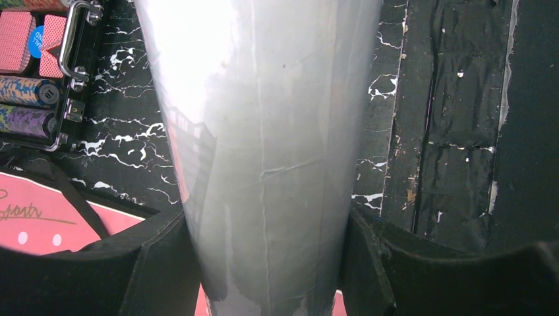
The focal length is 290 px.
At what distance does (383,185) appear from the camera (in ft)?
0.987

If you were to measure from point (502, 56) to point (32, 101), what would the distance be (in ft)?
1.883

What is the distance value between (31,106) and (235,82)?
48.6cm

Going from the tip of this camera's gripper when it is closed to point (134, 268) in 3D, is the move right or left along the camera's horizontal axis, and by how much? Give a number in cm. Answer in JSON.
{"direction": "left", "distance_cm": 3.1}

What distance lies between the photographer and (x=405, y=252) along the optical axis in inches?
2.70

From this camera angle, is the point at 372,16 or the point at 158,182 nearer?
the point at 372,16

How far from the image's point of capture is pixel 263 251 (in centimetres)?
8.3

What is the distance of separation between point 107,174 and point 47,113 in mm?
110

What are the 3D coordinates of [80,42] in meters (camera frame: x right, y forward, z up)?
(-0.263, 0.382, 0.161)

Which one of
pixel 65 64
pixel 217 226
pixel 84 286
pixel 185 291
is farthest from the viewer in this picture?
pixel 65 64

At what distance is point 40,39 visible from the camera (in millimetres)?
422

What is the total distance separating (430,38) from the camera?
311 mm

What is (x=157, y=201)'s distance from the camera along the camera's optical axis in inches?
14.47

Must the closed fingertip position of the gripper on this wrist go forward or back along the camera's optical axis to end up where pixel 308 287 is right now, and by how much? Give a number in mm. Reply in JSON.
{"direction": "back", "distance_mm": 53}

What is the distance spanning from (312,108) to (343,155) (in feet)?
0.059

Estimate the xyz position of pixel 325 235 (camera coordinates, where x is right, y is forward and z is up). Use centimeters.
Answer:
(1.6, 8.8, -2.3)

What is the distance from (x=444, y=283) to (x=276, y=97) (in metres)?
0.048

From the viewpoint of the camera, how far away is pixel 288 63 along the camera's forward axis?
60mm

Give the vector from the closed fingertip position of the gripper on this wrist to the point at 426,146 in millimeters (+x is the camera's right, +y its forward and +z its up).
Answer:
(164, 151, 33)

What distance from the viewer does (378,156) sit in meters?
0.305

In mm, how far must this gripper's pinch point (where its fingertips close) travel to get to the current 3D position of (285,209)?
73

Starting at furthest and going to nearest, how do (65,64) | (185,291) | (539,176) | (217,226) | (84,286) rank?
(65,64) → (539,176) → (185,291) → (217,226) → (84,286)

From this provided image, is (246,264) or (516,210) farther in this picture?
(516,210)

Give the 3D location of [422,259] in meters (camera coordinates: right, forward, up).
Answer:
(0.031, 0.058, -0.020)

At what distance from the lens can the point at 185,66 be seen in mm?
63

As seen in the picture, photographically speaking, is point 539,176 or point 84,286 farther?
point 539,176

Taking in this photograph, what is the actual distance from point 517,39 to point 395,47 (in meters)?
0.115
